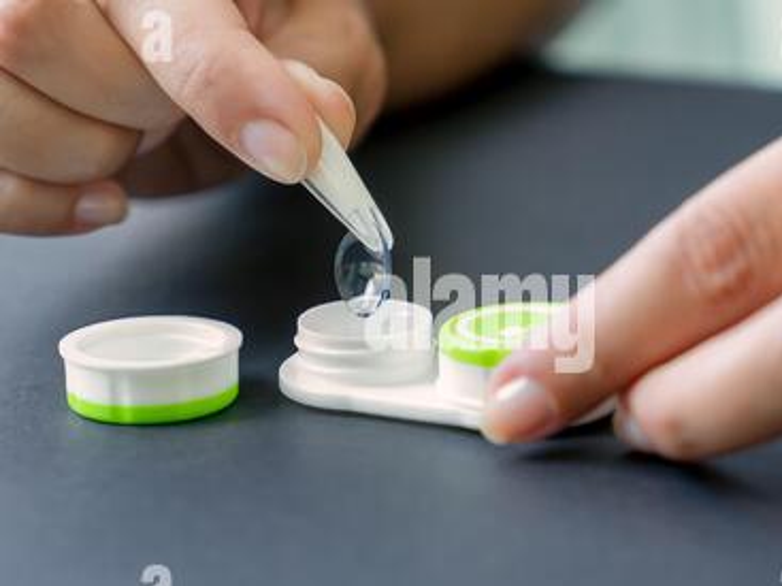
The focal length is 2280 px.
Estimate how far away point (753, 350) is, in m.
0.344
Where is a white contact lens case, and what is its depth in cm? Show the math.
Pixel: (403, 361)
Endpoints: (280, 369), (608, 408)
Apparent size = √((608 − 280)² + (408 − 369)²) = 330 px
Real size ≈ 5.5 cm
Depth = focal length × real size ÷ apparent size = 2280 × 5.5 ÷ 330 = 38.0 cm
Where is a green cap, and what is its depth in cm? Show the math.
Pixel: (491, 333)
Endpoints: (440, 350), (555, 307)
Apparent size = √((555 − 440)² + (350 − 307)²) = 123 px
Real size ≈ 2.0 cm
Depth = focal length × real size ÷ apparent size = 2280 × 2.0 ÷ 123 = 37.1 cm
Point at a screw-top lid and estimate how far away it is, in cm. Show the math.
Pixel: (152, 369)
Endpoints: (67, 373), (237, 363)
Apparent size = √((237 − 67)² + (373 − 363)²) = 170 px
Real size ≈ 2.8 cm
Depth = focal length × real size ÷ apparent size = 2280 × 2.8 ÷ 170 = 37.6 cm
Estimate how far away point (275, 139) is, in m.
0.384
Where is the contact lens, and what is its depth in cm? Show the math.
Pixel: (363, 275)
Endpoints: (352, 235), (371, 314)
Apparent size = √((371 − 352)² + (314 − 235)²) = 81 px
Real size ≈ 1.4 cm
Depth = focal length × real size ÷ apparent size = 2280 × 1.4 ÷ 81 = 39.4 cm
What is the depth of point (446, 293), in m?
0.426
